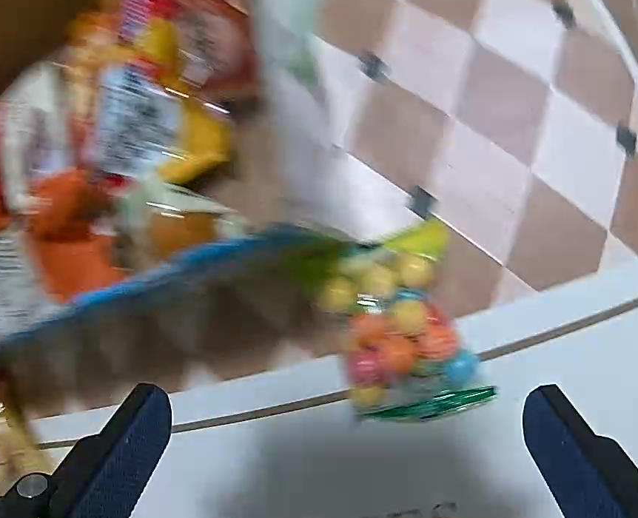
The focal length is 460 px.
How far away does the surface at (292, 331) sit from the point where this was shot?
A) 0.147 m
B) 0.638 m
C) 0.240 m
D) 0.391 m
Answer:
C
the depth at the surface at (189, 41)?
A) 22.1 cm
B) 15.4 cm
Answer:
A
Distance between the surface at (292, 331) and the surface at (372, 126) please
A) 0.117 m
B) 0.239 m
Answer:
A
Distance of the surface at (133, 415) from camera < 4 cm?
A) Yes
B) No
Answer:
B
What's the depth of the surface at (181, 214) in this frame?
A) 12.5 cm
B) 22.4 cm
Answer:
B
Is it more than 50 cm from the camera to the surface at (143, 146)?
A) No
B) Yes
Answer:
A
